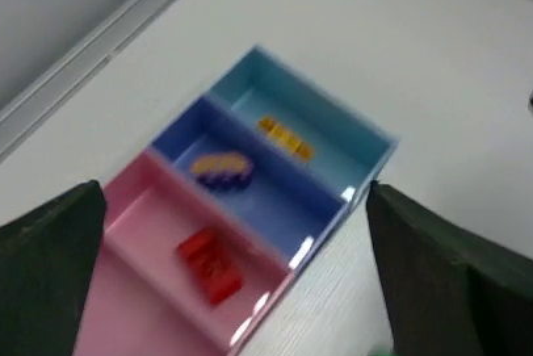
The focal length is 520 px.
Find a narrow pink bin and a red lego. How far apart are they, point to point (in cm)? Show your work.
Narrow pink bin: pixel (149, 314), depth ≈ 44.0 cm
Red lego: pixel (204, 252), depth ≈ 45.1 cm
Difference in the image plane ≈ 6.9 cm
Depth difference = 45.1 - 44.0 = 1.1 cm
Total distance = sqrt(difference in the image plane^2 + depth difference^2) = sqrt(6.9^2 + 1.1^2) = 7.0 cm
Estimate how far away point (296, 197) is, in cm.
48.9
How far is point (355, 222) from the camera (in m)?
0.493
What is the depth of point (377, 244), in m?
0.141
